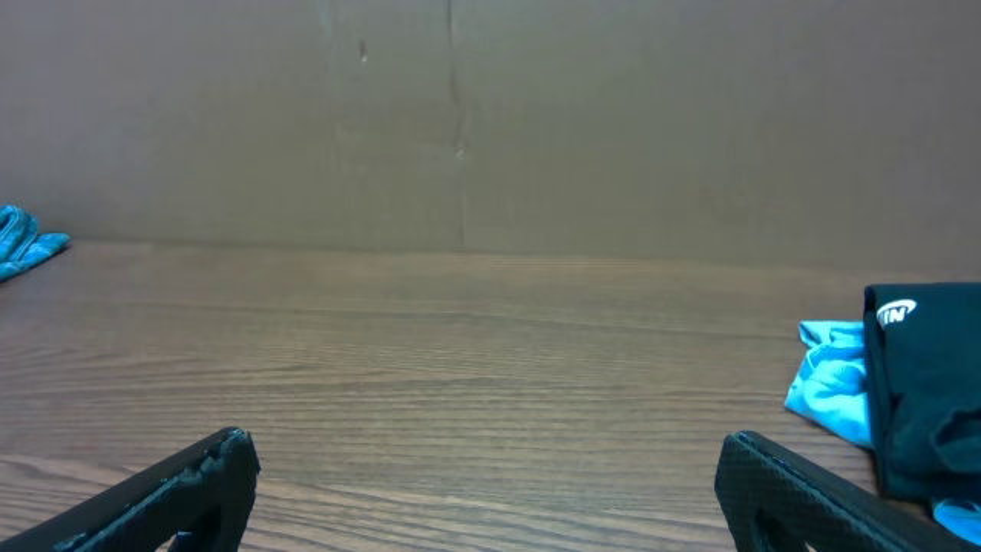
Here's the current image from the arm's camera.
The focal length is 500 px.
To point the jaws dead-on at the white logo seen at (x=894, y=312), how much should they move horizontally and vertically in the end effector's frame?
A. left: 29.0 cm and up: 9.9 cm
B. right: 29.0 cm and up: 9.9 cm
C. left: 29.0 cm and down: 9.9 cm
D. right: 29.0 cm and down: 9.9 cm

D.

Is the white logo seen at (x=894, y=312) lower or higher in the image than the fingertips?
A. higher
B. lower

A.

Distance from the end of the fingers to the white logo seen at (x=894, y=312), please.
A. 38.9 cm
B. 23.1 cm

A.

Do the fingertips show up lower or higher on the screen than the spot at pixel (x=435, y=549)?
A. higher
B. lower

A.

